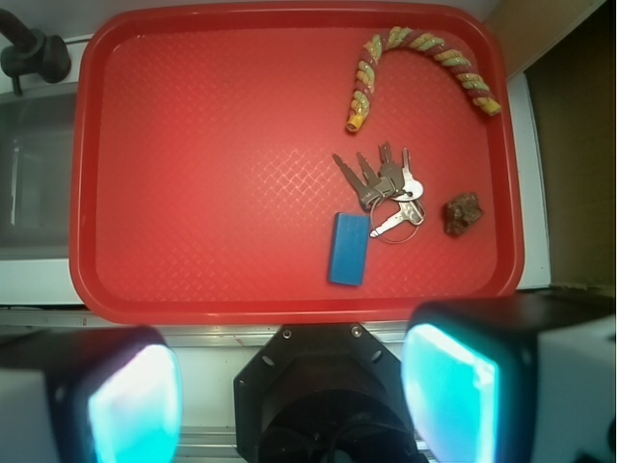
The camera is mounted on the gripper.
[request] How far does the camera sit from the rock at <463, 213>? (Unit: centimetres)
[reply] The rock at <463, 213> sits about 28.6 centimetres away.
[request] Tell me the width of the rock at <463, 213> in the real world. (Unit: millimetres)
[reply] Something like 35 millimetres.
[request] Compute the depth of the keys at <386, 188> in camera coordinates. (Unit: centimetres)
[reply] 29.6 centimetres or so.
